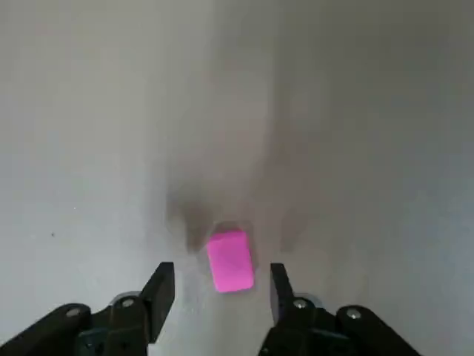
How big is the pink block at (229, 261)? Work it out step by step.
Actual size ≈ 3.5 cm
Opposite edges: (225, 232), (235, 291)
Size in the image = sqrt((235 - 225)^2 + (291 - 232)^2) = 60 px
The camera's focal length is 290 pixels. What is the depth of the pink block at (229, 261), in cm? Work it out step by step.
Depth = focal length * actual size / size in the image = 290 * 3.5 / 60 = 16.9 cm
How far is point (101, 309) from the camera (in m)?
0.19
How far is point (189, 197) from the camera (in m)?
0.17
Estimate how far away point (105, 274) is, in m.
0.18
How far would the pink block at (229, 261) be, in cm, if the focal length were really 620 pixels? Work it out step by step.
Depth = focal length * actual size / size in the image = 620 * 3.5 / 60 = 36.2 cm
